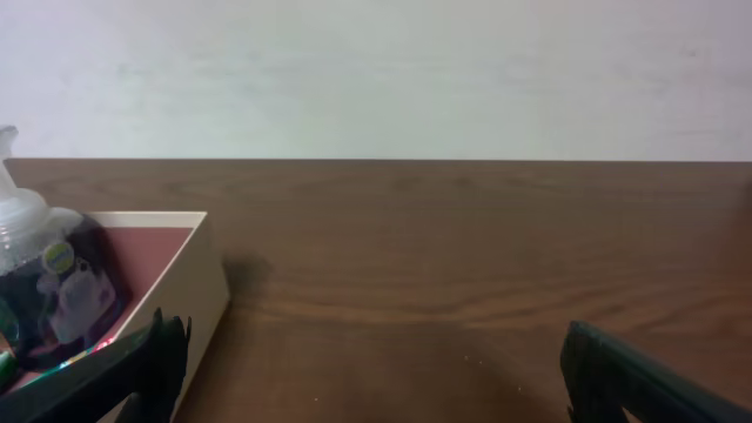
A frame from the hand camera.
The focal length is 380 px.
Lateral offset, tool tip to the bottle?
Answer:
22.6 cm to the left
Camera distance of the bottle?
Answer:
about 27.5 cm
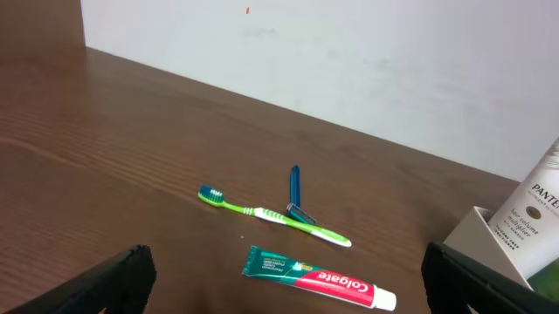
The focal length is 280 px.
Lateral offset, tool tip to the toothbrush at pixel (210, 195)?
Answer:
8.1 cm to the left
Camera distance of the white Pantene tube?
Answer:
about 24.4 cm
